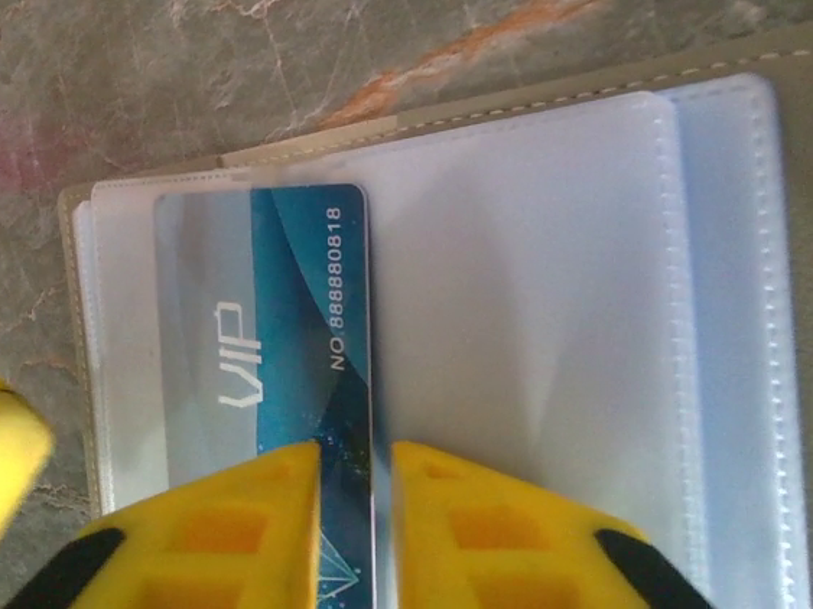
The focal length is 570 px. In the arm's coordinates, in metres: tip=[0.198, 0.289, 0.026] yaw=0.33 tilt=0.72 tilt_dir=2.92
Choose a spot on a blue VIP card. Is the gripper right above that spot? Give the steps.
Blue VIP card: pixel (299, 336)
Going straight down, the gripper lands at: (359, 470)
Gap right in the picture ≈ -0.012 m
Gap up in the picture ≈ 0.021 m
Picture right, in the arm's axes = (cos(yaw), sin(yaw)) = (cos(0.33), sin(0.33)) = (0.946, 0.324)
Picture up, in the arm's axes = (-sin(yaw), cos(yaw)) = (-0.324, 0.946)
Move = gap right * picture right + gap up * picture up = -0.012 * (0.946, 0.324) + 0.021 * (-0.324, 0.946) = (-0.018, 0.016) m
New position = tip + move = (0.198, 0.289) + (-0.018, 0.016) = (0.180, 0.305) m
Distance to move = sqrt((-0.018)^2 + 0.016^2) = 0.024 m
Lined up (within 0.02 m)? 0.024 >= 0.02, so no
